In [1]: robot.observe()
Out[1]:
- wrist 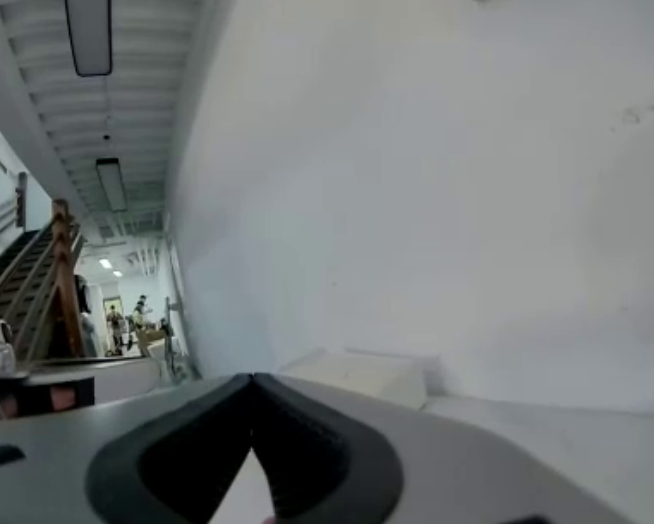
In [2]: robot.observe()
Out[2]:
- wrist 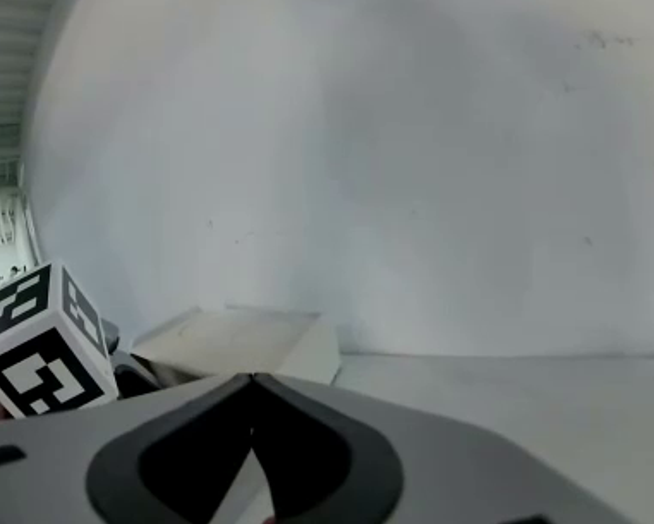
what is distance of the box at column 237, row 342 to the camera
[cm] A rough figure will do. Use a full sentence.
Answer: The box at column 237, row 342 is at a depth of 28cm.
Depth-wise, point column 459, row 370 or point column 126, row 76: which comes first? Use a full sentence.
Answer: Out of point column 459, row 370 and point column 126, row 76, closest to the camera is point column 459, row 370.
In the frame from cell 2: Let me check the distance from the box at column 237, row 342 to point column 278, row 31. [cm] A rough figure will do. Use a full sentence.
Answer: Going straight from the box at column 237, row 342 to point column 278, row 31 covers 41cm.
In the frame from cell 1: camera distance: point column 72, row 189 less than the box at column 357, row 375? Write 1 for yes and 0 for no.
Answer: 0
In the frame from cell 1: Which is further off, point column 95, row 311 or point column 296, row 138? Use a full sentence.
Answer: Looking at point column 95, row 311 and point column 296, row 138, the one further back is point column 95, row 311.
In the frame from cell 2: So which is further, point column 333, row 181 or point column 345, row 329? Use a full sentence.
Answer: Between point column 333, row 181 and point column 345, row 329, the one lying at greater depth is point column 345, row 329.
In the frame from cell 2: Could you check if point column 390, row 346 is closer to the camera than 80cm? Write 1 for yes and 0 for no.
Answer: 1
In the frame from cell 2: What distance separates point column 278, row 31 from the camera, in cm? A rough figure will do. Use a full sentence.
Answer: In camera coordinates, point column 278, row 31 has a depth of 27cm.
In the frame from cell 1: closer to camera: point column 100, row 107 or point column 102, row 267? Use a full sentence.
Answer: Of point column 100, row 107 and point column 102, row 267, the shallower in depth is point column 100, row 107.
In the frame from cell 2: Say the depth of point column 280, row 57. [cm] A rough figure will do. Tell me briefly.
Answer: The camera depth at point column 280, row 57 is 29cm.
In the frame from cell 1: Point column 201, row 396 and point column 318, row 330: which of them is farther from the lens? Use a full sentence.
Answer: When point column 201, row 396 and point column 318, row 330 are compared by camera distance, the farther is point column 318, row 330.
